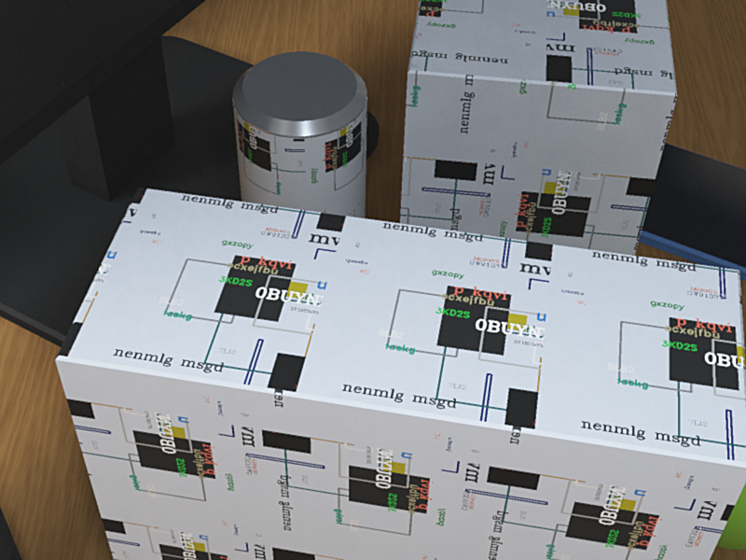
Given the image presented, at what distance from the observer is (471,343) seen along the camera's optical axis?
0.259 m

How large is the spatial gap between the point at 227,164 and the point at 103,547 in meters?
0.225

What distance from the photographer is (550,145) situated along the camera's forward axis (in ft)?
1.297

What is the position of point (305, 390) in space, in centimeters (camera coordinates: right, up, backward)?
(-1.5, -2.4, -24.9)

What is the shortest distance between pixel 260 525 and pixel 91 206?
319 millimetres

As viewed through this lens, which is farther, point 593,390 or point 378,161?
point 378,161

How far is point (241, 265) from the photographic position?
0.275m

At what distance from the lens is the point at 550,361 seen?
0.256 meters

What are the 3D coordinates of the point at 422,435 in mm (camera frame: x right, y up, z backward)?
(11, -35, -250)

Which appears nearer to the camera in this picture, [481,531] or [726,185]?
[481,531]

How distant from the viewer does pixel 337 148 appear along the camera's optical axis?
437 millimetres

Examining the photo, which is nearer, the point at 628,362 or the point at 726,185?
the point at 628,362

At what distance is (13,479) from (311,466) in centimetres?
24.9

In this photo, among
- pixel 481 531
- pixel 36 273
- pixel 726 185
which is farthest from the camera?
pixel 726 185

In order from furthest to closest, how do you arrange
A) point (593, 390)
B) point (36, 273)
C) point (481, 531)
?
1. point (36, 273)
2. point (481, 531)
3. point (593, 390)

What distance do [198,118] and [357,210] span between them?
7.28 inches

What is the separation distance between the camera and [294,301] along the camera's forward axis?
0.267m

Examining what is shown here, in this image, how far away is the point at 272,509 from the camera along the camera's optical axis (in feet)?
0.933

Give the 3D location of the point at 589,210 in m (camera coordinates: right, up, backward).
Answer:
(0.080, 0.026, -0.415)

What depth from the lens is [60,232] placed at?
559mm

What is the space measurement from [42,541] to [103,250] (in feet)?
0.509

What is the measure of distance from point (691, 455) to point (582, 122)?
0.173 metres

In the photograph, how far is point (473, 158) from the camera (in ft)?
1.325
